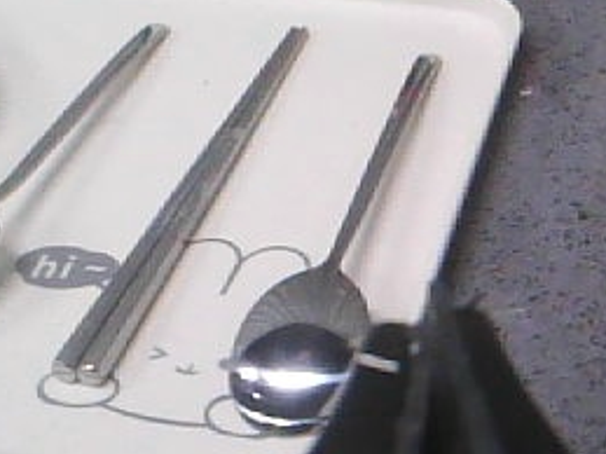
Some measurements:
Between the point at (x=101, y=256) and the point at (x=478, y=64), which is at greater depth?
The point at (x=478, y=64) is deeper.

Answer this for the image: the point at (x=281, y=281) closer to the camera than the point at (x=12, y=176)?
yes

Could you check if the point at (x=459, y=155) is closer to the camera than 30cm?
no

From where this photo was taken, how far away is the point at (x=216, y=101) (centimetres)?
Roughly 42.4cm from the viewpoint.

